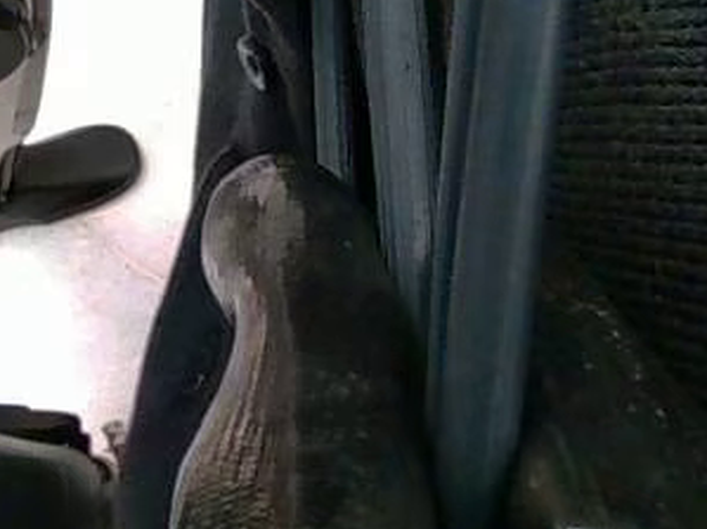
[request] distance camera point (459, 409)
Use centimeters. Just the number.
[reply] 6.1
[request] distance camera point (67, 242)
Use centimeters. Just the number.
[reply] 71.0
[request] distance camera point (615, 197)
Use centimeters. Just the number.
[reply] 9.1
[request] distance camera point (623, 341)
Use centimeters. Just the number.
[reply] 6.6
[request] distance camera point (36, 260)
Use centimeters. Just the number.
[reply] 70.4
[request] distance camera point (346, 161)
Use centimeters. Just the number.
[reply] 10.4
